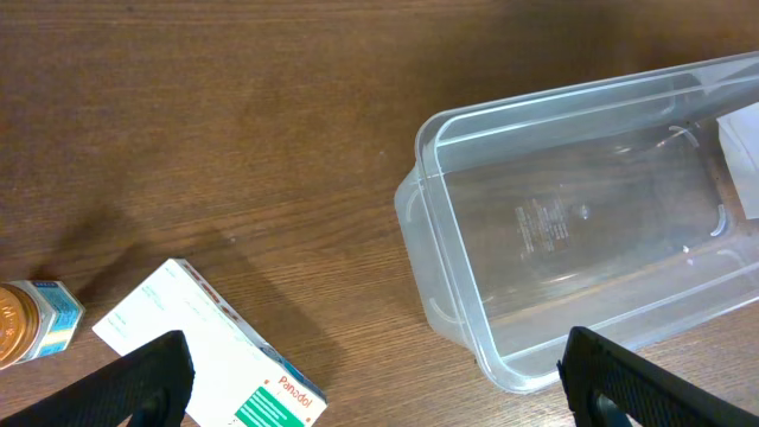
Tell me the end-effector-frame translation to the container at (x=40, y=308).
Left: 163 millimeters; down: 49 millimeters; forward: 73 millimeters

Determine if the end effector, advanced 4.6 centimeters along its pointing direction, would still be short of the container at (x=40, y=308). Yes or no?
Yes

